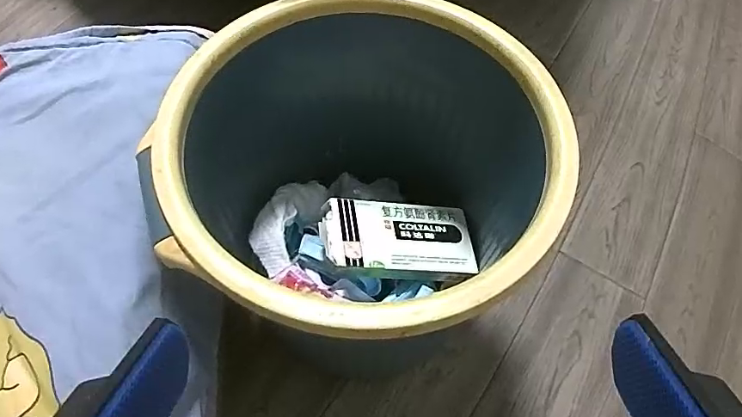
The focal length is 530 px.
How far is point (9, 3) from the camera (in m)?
0.765
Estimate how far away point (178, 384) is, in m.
0.103
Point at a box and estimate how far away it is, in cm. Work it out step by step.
Location: (375, 240)
Edge pixels: (320, 234), (472, 247)
Apparent size = sqrt((472 - 320)**2 + (247 - 234)**2) = 153 px
True size ~ 13.5 cm
Distance = focal length * true size / apparent size = 530 * 13.5 / 153 = 46.8 cm
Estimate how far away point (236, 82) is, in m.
0.363
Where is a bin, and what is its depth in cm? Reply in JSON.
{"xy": [361, 81], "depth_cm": 42.9}
